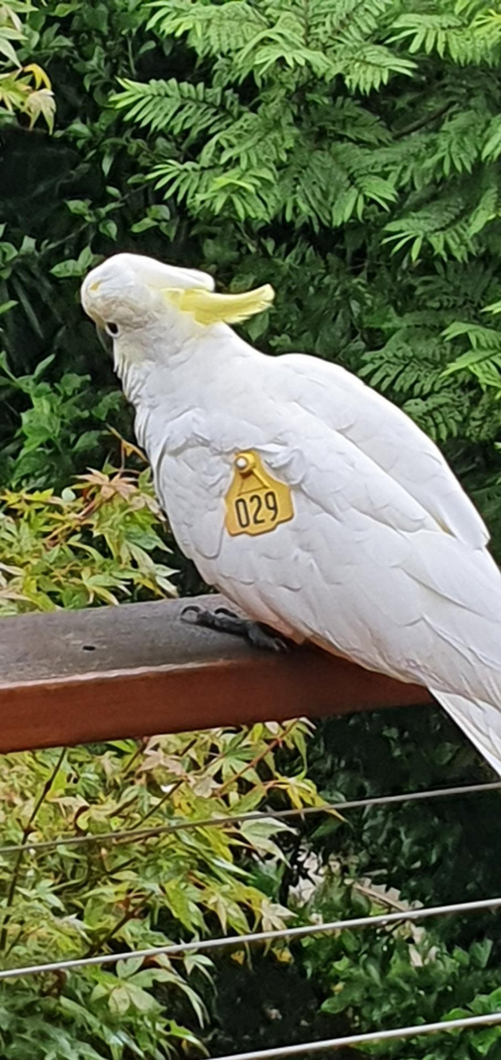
### Give the depth of point [146, 303] relative to the camera.
1.4 m

### From the camera's point of view, which is nearer: point [48, 875] or point [331, 579]?
point [331, 579]

### How far into the scene is the yellow ear tag at [255, 498], counting from the camera?
1.3 m

### For this image, determine the depth of point [389, 552].
1.3 m

### How far is point [146, 303] away from point [389, 552]?
0.3 m

